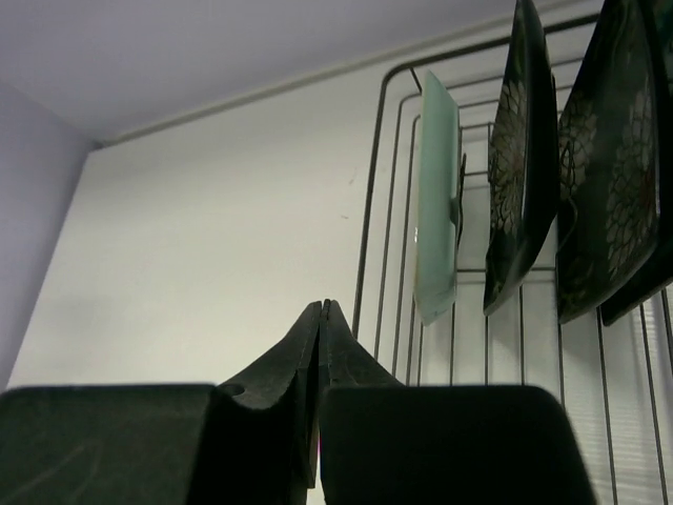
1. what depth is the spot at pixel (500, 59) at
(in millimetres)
roughly 503 mm
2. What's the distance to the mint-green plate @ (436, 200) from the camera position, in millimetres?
roughly 295 mm
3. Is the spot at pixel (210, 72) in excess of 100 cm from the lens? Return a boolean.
false
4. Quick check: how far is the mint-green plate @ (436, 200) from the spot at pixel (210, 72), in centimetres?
roughly 58 cm
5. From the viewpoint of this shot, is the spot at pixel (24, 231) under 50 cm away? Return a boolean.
false
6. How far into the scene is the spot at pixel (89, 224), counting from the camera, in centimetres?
roughly 78 cm
